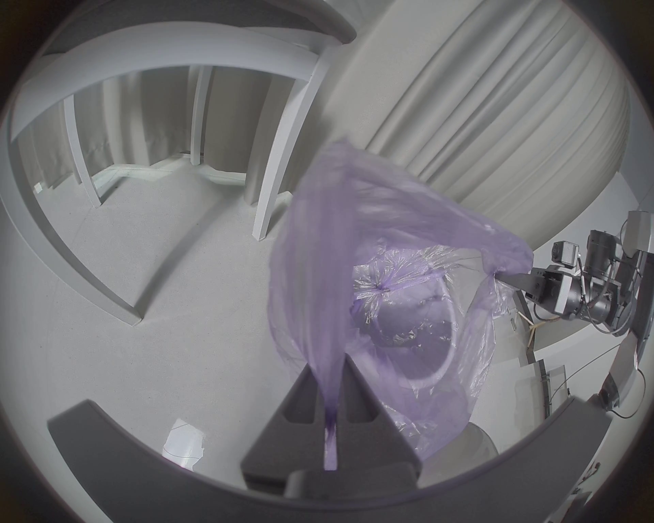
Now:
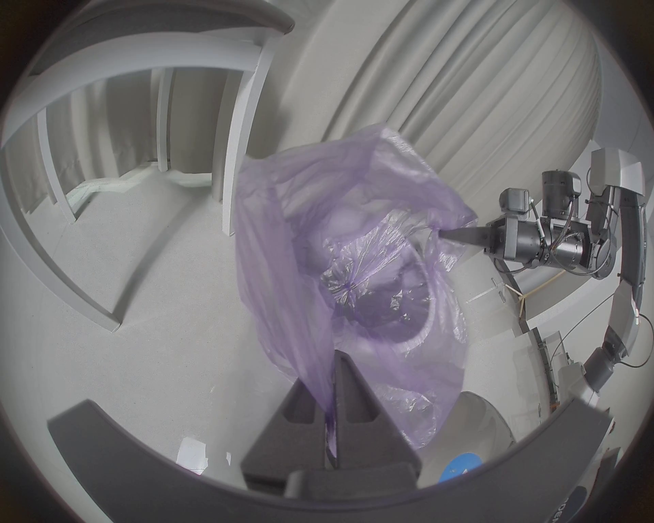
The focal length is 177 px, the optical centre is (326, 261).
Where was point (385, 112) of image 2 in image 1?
[427, 132]
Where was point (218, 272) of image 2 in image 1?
[245, 276]
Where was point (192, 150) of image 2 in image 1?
[228, 148]
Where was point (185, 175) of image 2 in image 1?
[218, 172]
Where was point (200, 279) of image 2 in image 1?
[227, 282]
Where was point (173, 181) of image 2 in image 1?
[205, 177]
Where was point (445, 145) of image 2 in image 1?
[480, 169]
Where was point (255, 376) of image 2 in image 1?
[272, 384]
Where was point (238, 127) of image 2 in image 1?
[283, 137]
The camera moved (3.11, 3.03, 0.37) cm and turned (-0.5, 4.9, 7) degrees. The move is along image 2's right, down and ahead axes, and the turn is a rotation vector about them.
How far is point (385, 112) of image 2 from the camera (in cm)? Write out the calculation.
Match in image 1: (427, 132)
Lens distortion: too large to triangulate
Depth ≈ 36.1 cm
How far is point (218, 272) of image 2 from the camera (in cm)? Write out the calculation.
Match in image 1: (245, 276)
Lens distortion: too large to triangulate
Depth ≈ 34.5 cm
